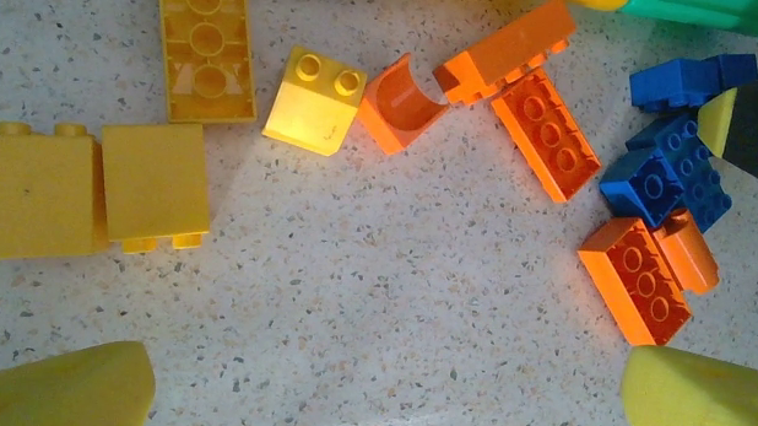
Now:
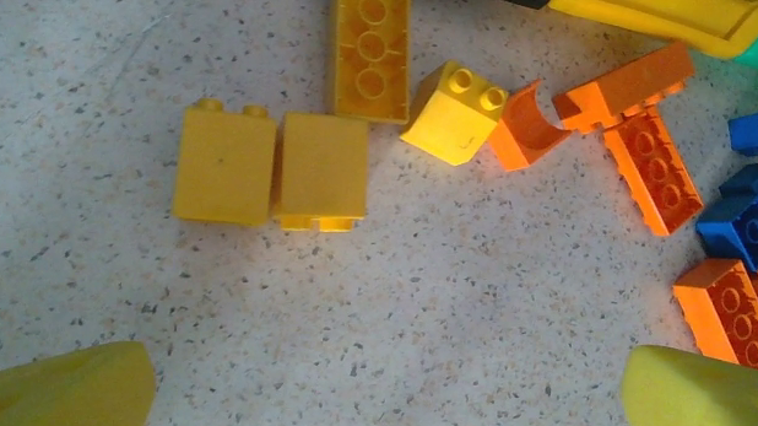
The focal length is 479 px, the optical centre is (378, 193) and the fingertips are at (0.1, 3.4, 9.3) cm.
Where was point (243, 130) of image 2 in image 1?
[51, 154]
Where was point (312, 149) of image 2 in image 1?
[137, 164]
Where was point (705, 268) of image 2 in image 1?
[610, 228]
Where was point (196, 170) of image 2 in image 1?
[0, 205]
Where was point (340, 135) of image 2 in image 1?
[170, 145]
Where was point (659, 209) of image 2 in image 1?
[554, 175]
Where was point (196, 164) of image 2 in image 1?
out of view
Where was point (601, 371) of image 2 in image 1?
[509, 346]
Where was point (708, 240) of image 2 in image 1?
[611, 199]
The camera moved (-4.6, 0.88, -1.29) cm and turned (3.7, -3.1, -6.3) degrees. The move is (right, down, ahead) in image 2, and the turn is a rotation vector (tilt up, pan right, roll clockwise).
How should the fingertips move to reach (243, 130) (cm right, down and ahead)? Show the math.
Match in image 1: (51, 154)
Lens distortion: small
Without the rotation = (51, 154) rotated by (-3.7, 3.1, 6.3) degrees = (94, 153)
Shift in x = 94 - 243 = -149 px
Pixels from centre = 94 - 378 = -284 px
Depth = (focal length · move right - pixels from centre · move ahead) / shift = (479 · (-4.6) - (-284) · (-1.29)) / (-149) = (-2203.4 - 366.36) / (-149) = -2569.76 / (-149) = 17.2 cm
Right of the camera = (x - centre x) · depth / focal length = (243 - 378) · 17.2 / 479 = -4.8 cm
Down from the camera = (y - centre y) · depth / focal length = (130 - 193) · 17.2 / 479 = -2.3 cm
Offset = (right, down, depth) - fingertips = (-4.8, -2.3, 17.2) - (0.1, 3.4, 9.3) = (-4.9, -5.7, 7.9) cm
Between the fingers? no
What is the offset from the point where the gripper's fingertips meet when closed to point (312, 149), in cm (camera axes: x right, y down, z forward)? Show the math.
Match in image 1: (137, 164)
Lens distortion: small
Without the rotation = (137, 164) rotated by (-3.7, 3.1, 6.3) degrees = (172, 171)
Shift in x = 172 - 312 = -140 px
Pixels from centre = 172 - 378 = -206 px
Depth = (focal length · move right - pixels from centre · move ahead) / shift = (479 · (-4.6) - (-206) · (-1.29)) / (-140) = (-2203.4 - 265.74) / (-140) = -2469.14 / (-140) = 17.6 cm
Right of the camera = (x - centre x) · depth / focal length = (312 - 378) · 17.6 / 479 = -2.4 cm
Down from the camera = (y - centre y) · depth / focal length = (149 - 193) · 17.6 / 479 = -1.6 cm
Offset = (right, down, depth) - fingertips = (-2.4, -1.6, 17.6) - (0.1, 3.4, 9.3) = (-2.5, -5.0, 8.3) cm
Between the fingers? no
